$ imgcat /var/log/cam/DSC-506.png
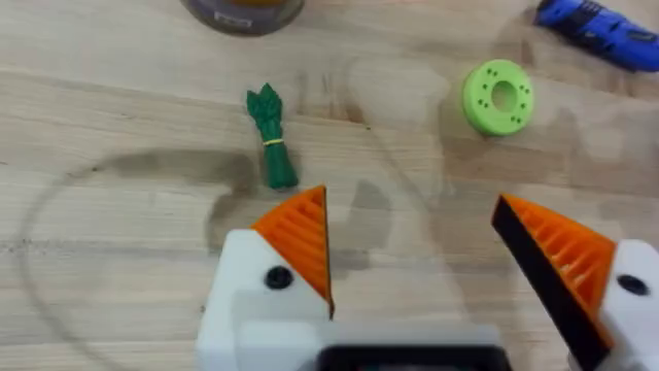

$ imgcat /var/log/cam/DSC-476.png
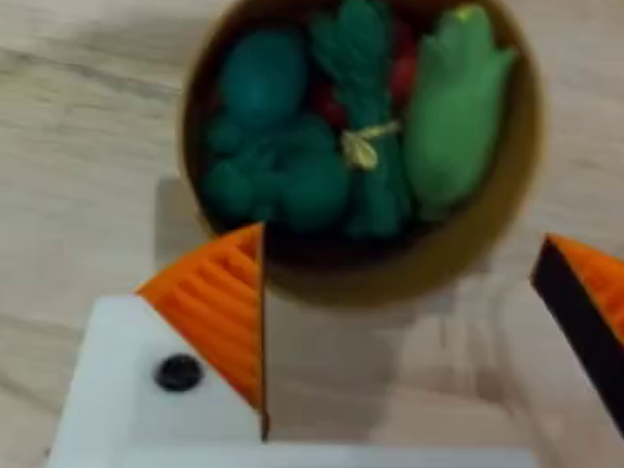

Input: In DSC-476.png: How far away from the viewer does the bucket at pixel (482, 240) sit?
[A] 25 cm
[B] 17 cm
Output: A
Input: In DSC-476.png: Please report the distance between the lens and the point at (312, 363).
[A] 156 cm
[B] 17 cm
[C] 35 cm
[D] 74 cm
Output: C
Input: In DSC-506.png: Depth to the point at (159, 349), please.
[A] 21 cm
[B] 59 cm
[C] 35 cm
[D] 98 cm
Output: C
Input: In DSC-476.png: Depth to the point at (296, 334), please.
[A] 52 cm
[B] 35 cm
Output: B
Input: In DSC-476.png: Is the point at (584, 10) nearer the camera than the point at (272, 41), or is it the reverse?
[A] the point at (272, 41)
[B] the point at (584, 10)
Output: A
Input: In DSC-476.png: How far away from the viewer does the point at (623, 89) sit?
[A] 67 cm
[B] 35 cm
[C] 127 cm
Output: B
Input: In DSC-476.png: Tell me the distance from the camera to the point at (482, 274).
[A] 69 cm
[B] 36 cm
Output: B
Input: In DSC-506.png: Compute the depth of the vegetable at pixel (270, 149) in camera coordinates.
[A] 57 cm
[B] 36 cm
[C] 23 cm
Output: B
